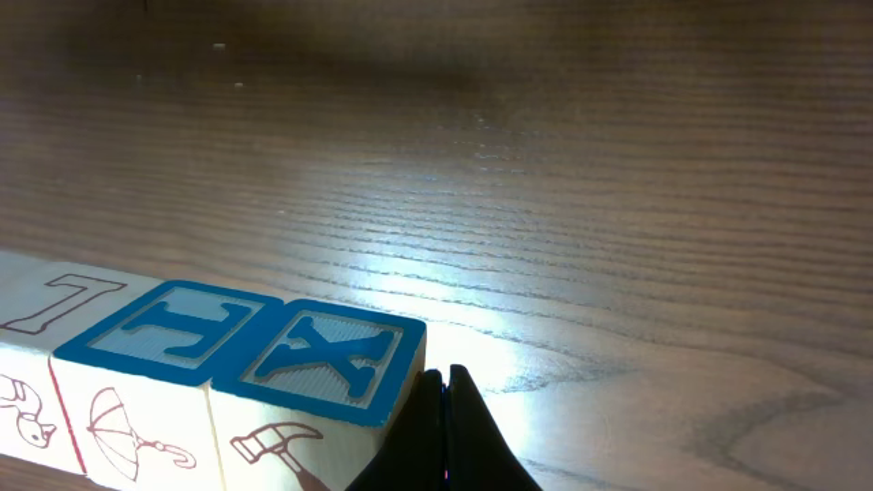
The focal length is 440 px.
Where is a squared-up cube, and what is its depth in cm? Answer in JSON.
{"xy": [59, 295], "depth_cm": 10.3}
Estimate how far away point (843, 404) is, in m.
0.18
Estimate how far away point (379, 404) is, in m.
0.08
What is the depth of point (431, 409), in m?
0.07
